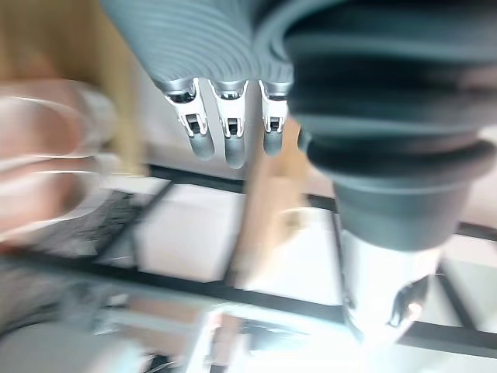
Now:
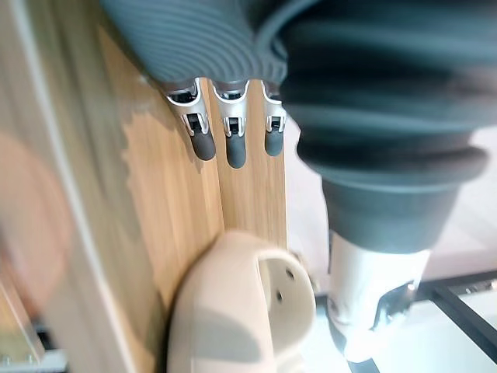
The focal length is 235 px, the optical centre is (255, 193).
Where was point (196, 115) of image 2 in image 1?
on the gripper
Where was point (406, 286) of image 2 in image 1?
on the gripper
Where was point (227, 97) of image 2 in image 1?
on the gripper
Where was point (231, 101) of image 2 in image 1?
on the gripper
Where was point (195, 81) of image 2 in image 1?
on the gripper
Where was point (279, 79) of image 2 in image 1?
on the gripper
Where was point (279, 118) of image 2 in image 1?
on the gripper
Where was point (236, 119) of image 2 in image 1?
on the gripper
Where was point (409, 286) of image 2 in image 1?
on the gripper
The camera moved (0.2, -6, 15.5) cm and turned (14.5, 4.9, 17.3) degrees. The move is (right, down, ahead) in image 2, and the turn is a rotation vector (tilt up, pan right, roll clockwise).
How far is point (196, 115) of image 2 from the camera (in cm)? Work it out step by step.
Match in image 1: it moves with the camera, so can't triangulate
Depth ≈ 10.5 cm
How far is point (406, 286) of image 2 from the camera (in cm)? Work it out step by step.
Match in image 1: it moves with the camera, so can't triangulate
Depth ≈ 6.5 cm
